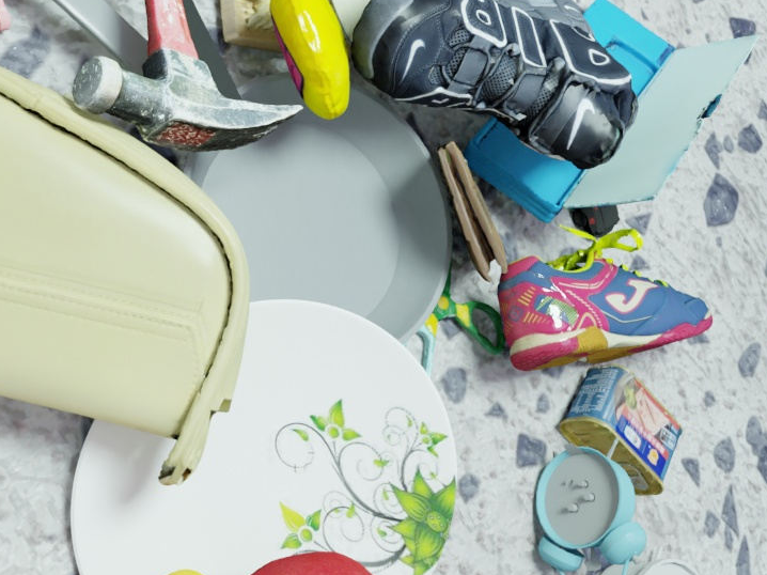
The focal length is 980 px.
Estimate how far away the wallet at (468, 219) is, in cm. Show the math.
Edge pixels: (444, 145), (491, 280)
True span parallel to the image plane ≈ 10.4 cm
Span in pixels = √((491 − 444)² + (280 − 145)²) = 143 px
Depth = focal length × true span / span in pixels = 980 × 10.4 / 143 = 71.3 cm
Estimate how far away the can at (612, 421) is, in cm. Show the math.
Edge pixels: (575, 390), (670, 463)
True span parallel to the image plane ≈ 9.7 cm
Span in pixels = √((670 − 575)² + (463 − 390)²) = 120 px
Depth = focal length × true span / span in pixels = 980 × 9.7 / 120 = 79.2 cm
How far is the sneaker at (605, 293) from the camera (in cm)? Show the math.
Edge pixels: (509, 357), (705, 302)
True span parallel to the image plane ≈ 16.2 cm
Span in pixels = √((705 − 509)² + (357 − 302)²) = 204 px
Depth = focal length × true span / span in pixels = 980 × 16.2 / 204 = 77.8 cm
